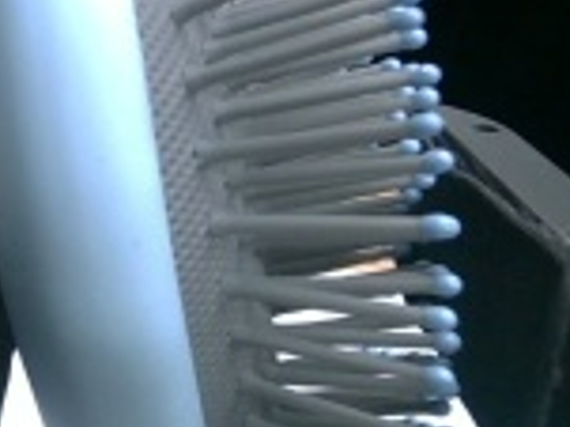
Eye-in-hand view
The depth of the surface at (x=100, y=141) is 0.07 m.
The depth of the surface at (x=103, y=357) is 0.07 m.
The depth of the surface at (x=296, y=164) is 0.08 m.
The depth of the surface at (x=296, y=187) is 0.08 m.
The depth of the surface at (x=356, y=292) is 0.08 m.
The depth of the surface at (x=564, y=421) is 0.09 m.
